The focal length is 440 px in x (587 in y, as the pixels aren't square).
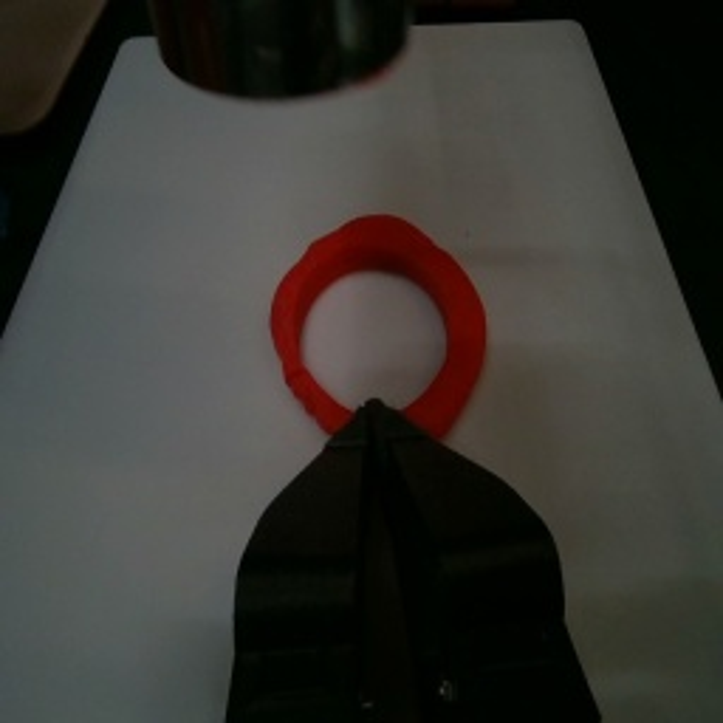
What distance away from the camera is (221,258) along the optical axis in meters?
0.18

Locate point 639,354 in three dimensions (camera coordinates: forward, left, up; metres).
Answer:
(0.156, -0.098, 0.004)

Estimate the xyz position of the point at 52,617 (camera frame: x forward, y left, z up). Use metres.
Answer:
(0.131, 0.094, -0.056)

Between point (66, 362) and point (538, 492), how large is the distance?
172 mm

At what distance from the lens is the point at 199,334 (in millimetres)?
169

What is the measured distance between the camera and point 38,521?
14.1cm

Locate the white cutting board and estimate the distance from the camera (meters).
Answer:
(580, 255), 0.174 meters

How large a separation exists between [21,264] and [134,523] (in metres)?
0.11

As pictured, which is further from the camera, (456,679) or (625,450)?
(625,450)

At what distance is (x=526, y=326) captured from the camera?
16.4 cm

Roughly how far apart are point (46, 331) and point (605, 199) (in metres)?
0.23

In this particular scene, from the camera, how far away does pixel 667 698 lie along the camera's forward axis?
11.8 centimetres

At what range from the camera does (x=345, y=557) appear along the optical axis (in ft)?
0.24

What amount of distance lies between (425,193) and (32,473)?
168 millimetres

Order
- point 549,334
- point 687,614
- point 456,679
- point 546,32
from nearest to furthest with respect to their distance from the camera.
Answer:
point 456,679 → point 687,614 → point 549,334 → point 546,32

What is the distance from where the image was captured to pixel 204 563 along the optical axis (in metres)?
0.14

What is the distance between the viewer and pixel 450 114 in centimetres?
21.1

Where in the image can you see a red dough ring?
(377, 317)

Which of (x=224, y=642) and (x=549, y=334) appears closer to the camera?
(x=224, y=642)
